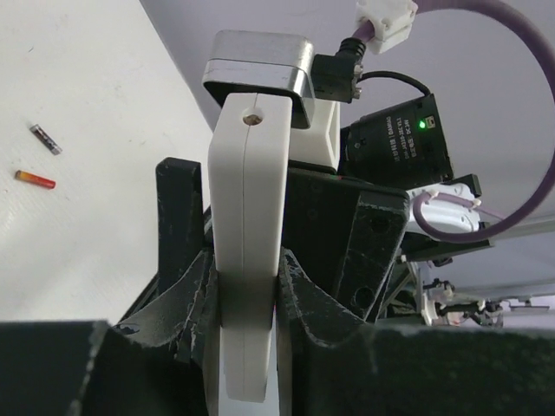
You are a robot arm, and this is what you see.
Which sits closer to the camera, pixel column 486, row 92 or pixel column 241, row 361, in this frame? Pixel column 241, row 361.
Which is at less depth: pixel column 296, row 180 or pixel column 550, row 120? Pixel column 296, row 180.
Find the distance between pixel column 35, row 272 and the camera. Approximately 16.1 in.
Pixel column 121, row 139 is less than 9 in from camera, true? (Y/N) N.
Tell me the distance between pixel column 486, row 92 and pixel column 79, row 275. Approximately 28.1 in.
Checking: how far is pixel column 79, row 275 from my camera right now? Approximately 17.9 in.
distance pixel column 121, row 139 and pixel column 296, row 180 Approximately 18.2 in.
